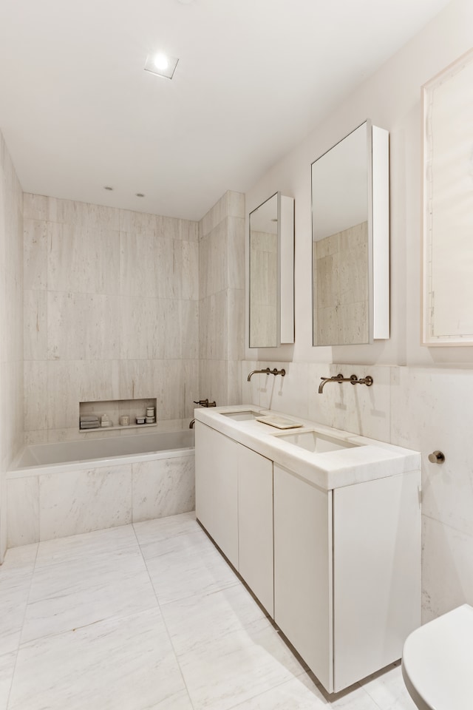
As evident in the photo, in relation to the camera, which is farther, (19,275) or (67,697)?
(19,275)

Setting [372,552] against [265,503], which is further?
[265,503]

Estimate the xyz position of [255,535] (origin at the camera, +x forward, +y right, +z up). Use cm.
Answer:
(172, 9, -85)

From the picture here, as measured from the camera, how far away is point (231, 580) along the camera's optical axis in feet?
6.30

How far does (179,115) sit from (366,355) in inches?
65.8

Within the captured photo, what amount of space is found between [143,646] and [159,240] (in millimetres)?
3197

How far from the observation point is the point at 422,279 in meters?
1.46

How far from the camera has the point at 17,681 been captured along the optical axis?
4.39 feet

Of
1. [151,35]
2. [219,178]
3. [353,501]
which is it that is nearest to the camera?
[353,501]

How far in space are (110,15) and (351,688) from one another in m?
2.69

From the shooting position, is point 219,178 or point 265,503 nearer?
point 265,503

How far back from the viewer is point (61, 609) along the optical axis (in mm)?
1726

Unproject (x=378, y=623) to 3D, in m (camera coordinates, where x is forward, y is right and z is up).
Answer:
(1.32, 0.52, -0.97)

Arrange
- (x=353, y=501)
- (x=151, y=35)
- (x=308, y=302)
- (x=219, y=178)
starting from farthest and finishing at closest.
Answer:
1. (x=219, y=178)
2. (x=308, y=302)
3. (x=151, y=35)
4. (x=353, y=501)

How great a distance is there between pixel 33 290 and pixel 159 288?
1104mm

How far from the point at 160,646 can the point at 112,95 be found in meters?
2.58

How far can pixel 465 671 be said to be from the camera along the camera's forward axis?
2.95ft

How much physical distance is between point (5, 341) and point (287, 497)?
6.56ft

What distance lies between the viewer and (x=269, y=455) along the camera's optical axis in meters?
1.58

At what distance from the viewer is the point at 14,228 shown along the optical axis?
271cm

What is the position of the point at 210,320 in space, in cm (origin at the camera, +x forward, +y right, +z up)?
(346, -25, 33)

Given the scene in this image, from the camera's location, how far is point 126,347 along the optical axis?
11.5 feet

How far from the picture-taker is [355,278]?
1749mm
